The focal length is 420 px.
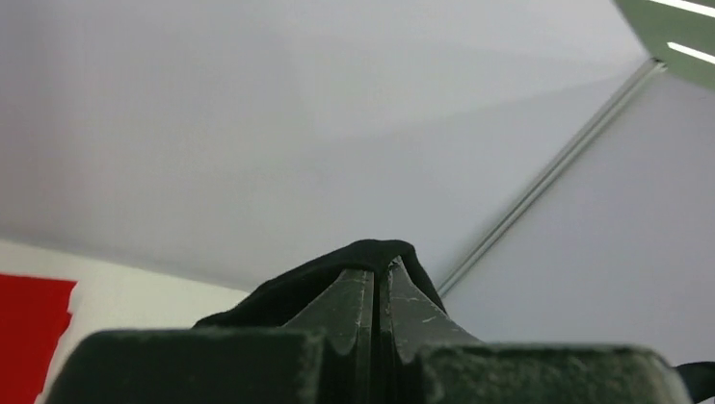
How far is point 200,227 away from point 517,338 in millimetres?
775

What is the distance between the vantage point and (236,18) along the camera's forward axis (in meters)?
0.628

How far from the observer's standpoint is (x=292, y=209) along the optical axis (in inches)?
34.41

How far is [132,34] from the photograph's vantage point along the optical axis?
23.67 inches

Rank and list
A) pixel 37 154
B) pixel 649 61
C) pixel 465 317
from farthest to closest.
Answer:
1. pixel 465 317
2. pixel 649 61
3. pixel 37 154

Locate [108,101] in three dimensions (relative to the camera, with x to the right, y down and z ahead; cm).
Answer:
(-37.8, -15.3, 64.5)

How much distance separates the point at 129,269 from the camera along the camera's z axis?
0.807m

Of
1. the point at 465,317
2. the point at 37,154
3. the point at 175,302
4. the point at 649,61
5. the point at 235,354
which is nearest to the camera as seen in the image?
the point at 235,354

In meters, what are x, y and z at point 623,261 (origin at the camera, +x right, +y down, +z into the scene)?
(0.582, 0.130, 0.877)

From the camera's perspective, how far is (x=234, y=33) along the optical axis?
2.100 feet

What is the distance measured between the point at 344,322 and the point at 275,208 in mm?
794

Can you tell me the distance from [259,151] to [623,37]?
80.9 centimetres

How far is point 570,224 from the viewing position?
39.10 inches

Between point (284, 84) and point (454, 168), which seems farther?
point (454, 168)

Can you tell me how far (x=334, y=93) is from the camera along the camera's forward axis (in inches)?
29.47

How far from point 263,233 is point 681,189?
2.897 ft

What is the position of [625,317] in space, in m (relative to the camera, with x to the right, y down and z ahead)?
(0.563, 0.244, 0.840)

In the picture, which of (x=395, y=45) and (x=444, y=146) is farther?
(x=444, y=146)

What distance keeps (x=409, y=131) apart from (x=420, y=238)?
318 mm

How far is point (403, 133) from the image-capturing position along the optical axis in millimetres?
844

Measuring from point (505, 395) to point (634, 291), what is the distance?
3.308 feet

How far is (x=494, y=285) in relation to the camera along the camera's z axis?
3.604 feet

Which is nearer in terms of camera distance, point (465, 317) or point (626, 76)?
point (626, 76)
